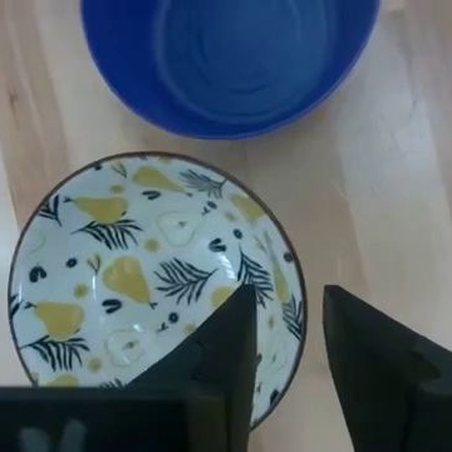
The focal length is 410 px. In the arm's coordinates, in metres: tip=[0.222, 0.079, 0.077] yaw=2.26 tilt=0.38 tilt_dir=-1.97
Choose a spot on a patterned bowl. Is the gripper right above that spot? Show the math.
Patterned bowl: at (150, 234)
Going straight down, the gripper lands at: (306, 261)
Offset right in the picture ≈ -0.065 m
Offset up in the picture ≈ 0.014 m
Picture right, in the arm's axes = (cos(yaw), sin(yaw)) = (cos(2.26), sin(2.26)) = (-0.636, 0.772)
Picture up, in the arm's axes = (-sin(yaw), cos(yaw)) = (-0.772, -0.636)
Move = offset right * picture right + offset up * picture up = -0.065 * (-0.636, 0.772) + 0.014 * (-0.772, -0.636) = (0.031, -0.059) m
New position = tip + move = (0.222, 0.079) + (0.031, -0.059) = (0.253, 0.020) m
Distance to move = sqrt(0.031^2 + (-0.059)^2) = 0.067 m
Lined up (within 0.02 m)? 0.067 >= 0.02, so no
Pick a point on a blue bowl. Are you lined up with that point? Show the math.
Blue bowl: at (221, 68)
Going straight down, the gripper lands at: (306, 261)
Offset right in the picture ≈ -0.041 m
Offset up in the picture ≈ 0.095 m
Picture right, in the arm's axes = (cos(yaw), sin(yaw)) = (cos(2.26), sin(2.26)) = (-0.636, 0.772)
Picture up, in the arm's axes = (-sin(yaw), cos(yaw)) = (-0.772, -0.636)
Move = offset right * picture right + offset up * picture up = -0.041 * (-0.636, 0.772) + 0.095 * (-0.772, -0.636) = (-0.047, -0.092) m
New position = tip + move = (0.222, 0.079) + (-0.047, -0.092) = (0.175, -0.013) m
Distance to move = sqrt((-0.047)^2 + (-0.092)^2) = 0.103 m
Lined up (within 0.02 m)? 0.103 >= 0.02, so no
